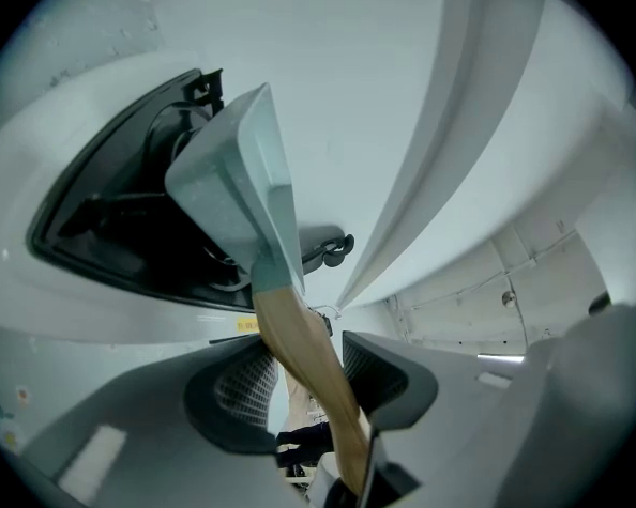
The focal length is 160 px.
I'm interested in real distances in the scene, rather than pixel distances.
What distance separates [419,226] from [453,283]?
7.847 feet

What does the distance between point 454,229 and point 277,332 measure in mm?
1148

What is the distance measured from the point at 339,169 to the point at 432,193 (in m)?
0.422

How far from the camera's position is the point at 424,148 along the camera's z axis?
466 millimetres

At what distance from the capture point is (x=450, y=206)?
0.563m

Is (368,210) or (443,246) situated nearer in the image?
(368,210)

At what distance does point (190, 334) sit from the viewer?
0.083 m

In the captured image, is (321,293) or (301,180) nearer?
(301,180)

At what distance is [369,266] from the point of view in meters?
1.563

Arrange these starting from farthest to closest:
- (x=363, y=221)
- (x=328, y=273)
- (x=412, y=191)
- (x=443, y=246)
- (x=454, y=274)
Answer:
(x=454, y=274), (x=328, y=273), (x=443, y=246), (x=363, y=221), (x=412, y=191)

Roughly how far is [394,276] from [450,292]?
1692mm

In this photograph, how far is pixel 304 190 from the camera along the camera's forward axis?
55.6cm

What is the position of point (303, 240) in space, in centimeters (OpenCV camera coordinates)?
(-7.7, -7.5, 85.9)

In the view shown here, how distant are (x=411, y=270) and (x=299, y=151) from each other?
1636 mm

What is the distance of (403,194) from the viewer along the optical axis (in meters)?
0.690

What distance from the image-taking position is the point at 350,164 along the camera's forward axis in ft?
1.610

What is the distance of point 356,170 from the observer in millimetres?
519

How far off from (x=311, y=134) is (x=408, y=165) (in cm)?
39.8

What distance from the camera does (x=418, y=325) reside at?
134.02 inches

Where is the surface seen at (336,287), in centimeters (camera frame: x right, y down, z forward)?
(25.6, 45.2, 216.7)

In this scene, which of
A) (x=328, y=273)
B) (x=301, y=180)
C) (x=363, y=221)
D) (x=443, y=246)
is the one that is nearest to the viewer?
(x=301, y=180)

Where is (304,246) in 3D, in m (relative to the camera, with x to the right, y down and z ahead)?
(-0.077, -0.044, 0.931)
